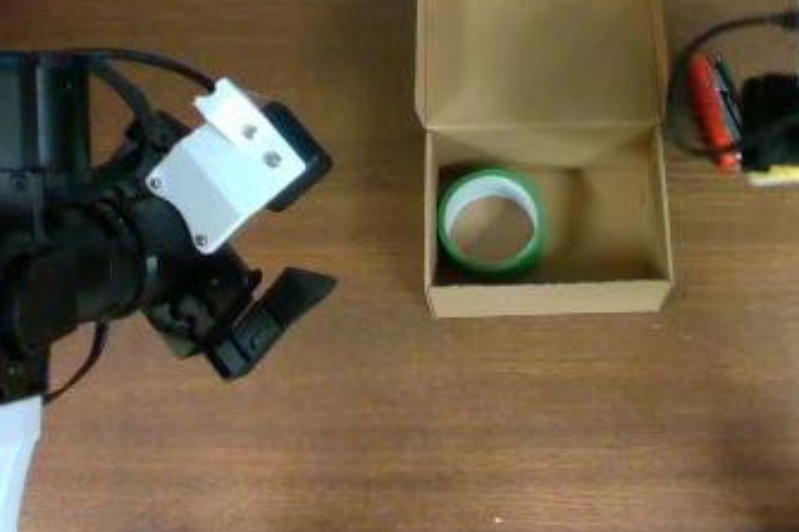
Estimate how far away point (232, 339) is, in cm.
56.6
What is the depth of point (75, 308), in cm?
44.5
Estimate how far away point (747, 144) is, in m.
0.75
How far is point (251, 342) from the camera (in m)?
0.56
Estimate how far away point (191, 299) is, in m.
0.55
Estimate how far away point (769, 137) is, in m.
0.73
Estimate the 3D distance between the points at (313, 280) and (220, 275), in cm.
5.7
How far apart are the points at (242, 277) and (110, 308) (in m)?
0.06
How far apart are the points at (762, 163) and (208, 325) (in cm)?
37.4
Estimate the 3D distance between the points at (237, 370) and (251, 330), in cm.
2.4
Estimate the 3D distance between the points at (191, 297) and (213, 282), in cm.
1.6
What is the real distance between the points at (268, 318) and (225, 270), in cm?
3.5
